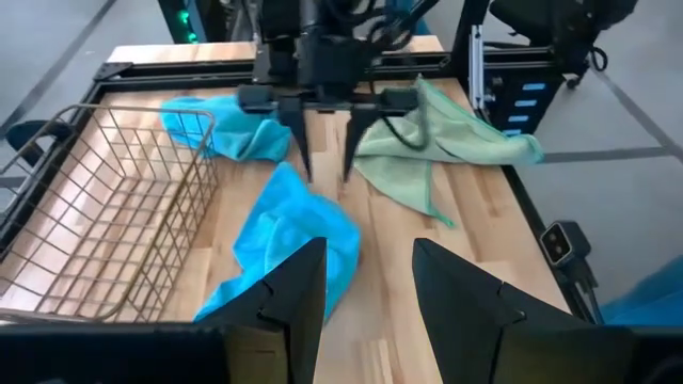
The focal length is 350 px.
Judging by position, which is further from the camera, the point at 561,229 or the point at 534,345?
the point at 561,229

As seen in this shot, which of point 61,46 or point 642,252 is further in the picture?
point 61,46

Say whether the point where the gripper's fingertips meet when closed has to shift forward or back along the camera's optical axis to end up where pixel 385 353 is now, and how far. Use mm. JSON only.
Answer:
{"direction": "forward", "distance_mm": 275}

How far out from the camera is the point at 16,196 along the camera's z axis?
0.506 m

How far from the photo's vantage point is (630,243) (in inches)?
57.09

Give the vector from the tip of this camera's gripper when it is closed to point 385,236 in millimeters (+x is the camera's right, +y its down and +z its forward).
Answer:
(48, 38, 371)

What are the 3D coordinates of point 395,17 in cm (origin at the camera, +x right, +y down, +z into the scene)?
(5.0, -17.4, 33.7)

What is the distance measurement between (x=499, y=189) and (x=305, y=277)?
1.715ft

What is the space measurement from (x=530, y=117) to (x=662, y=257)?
1.150 meters

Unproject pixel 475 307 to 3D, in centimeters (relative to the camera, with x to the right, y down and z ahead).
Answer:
(2.6, 2.2, 6.7)

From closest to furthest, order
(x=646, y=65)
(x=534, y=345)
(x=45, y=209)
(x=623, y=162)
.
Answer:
(x=534, y=345)
(x=45, y=209)
(x=623, y=162)
(x=646, y=65)

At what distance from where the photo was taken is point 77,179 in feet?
1.795

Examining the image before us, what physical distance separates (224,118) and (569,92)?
7.613 feet

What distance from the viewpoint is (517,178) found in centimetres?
54.9

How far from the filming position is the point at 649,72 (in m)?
2.301

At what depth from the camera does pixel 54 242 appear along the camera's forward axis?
0.475 metres

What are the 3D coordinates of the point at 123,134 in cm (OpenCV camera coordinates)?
(-39.6, -10.8, 61.4)

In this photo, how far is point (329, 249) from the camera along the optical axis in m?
0.439

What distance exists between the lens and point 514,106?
77.9cm

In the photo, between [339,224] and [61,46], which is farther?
[61,46]

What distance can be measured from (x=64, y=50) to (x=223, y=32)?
49.72 inches

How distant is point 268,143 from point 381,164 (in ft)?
0.621

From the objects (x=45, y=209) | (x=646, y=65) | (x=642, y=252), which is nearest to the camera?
(x=45, y=209)

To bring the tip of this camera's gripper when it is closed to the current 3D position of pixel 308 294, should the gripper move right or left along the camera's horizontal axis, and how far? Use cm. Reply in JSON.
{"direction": "left", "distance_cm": 1.8}

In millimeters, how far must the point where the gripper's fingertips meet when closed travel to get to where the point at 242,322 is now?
59

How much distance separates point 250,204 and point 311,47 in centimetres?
26.8

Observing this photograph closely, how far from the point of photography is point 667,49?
8.138ft
